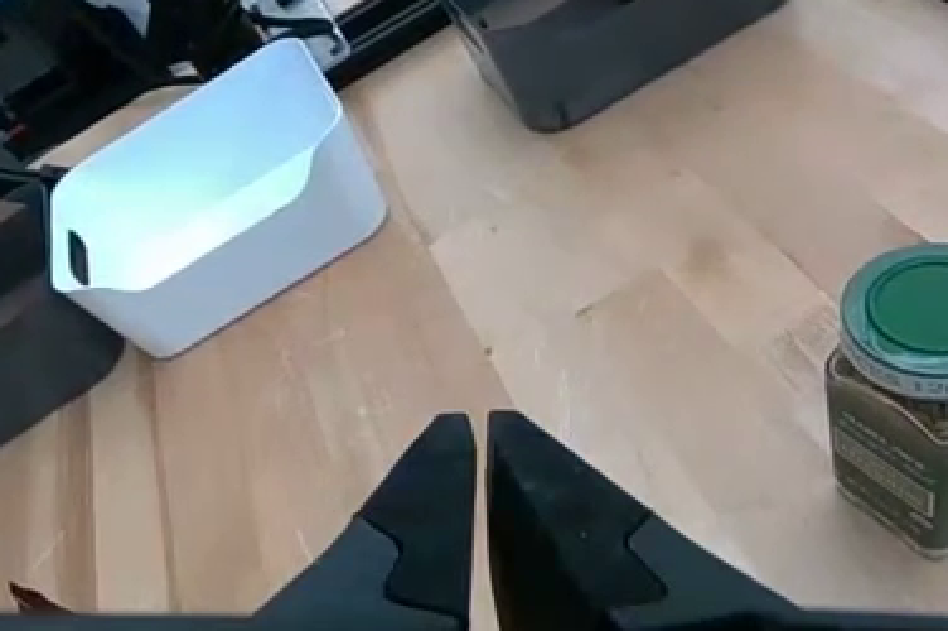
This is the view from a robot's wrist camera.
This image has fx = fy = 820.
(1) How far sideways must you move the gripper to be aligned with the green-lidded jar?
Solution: Right by 12.6 centimeters
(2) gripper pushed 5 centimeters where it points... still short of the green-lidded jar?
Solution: Yes
